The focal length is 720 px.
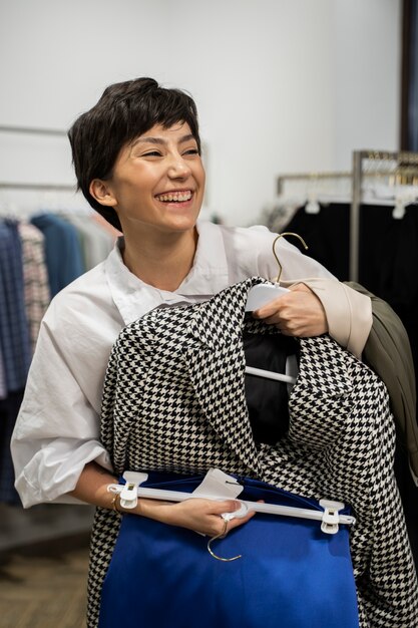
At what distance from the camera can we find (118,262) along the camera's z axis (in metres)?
1.39

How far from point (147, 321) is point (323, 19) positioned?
283 cm

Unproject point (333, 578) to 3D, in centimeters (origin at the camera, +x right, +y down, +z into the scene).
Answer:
(19, 41, 111)

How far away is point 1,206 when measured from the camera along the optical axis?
3322 mm

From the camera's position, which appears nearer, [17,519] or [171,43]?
[17,519]

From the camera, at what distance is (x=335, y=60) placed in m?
3.50

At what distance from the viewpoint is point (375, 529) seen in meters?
1.17

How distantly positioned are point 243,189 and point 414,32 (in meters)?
1.20

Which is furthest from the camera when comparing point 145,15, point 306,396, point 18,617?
point 145,15

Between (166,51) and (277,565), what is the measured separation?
366cm

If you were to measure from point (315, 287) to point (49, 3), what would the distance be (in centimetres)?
313

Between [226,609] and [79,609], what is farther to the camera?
[79,609]

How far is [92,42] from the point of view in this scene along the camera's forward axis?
3910 millimetres

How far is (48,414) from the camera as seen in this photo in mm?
1334

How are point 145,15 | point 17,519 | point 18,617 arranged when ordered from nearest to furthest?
point 18,617 < point 17,519 < point 145,15

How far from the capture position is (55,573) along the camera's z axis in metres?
2.89

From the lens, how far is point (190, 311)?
46.8 inches

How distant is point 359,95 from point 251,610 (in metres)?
3.00

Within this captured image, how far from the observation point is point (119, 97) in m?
1.27

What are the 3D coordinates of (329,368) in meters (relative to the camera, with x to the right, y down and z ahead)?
(0.19, 0.09, 1.14)

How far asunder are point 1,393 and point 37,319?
330 millimetres

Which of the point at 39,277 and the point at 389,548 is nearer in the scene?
the point at 389,548

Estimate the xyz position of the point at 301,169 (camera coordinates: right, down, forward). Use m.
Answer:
(0.48, -0.75, 3.74)
